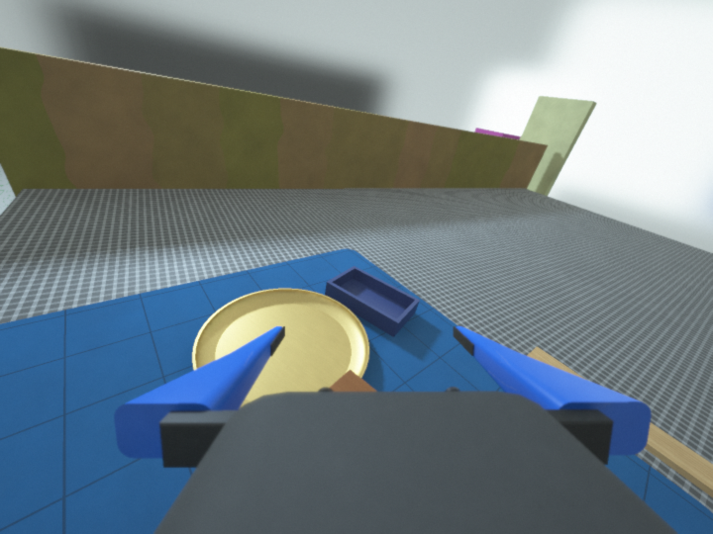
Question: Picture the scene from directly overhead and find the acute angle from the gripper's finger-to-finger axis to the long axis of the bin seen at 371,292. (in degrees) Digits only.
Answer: 36

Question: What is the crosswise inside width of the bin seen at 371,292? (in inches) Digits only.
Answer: 2

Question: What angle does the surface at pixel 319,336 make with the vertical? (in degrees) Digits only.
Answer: 90

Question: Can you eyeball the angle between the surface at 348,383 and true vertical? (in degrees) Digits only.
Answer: 90

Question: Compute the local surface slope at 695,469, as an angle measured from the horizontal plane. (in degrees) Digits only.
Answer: 0

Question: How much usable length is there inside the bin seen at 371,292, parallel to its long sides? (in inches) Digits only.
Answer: 3

